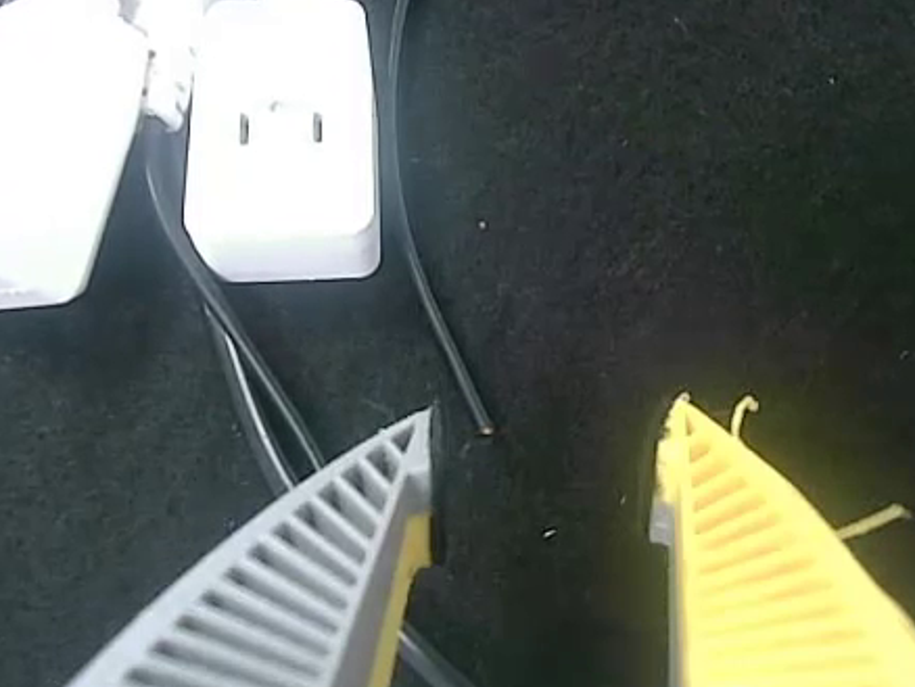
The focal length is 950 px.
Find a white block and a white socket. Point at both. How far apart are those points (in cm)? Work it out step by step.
White block: pixel (15, 161), depth ≈ 15.0 cm
White socket: pixel (283, 138), depth ≈ 15.9 cm
Offset across the image ≈ 4.0 cm
Depth offset = 15.9 − 15.0 = 0.9 cm
Total distance = √(offset across the image² + depth offset²) = √(4.0² + 0.9²) = 4.1 cm
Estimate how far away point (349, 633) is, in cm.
9.1
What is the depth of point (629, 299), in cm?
18.0
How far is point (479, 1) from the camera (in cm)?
20.5
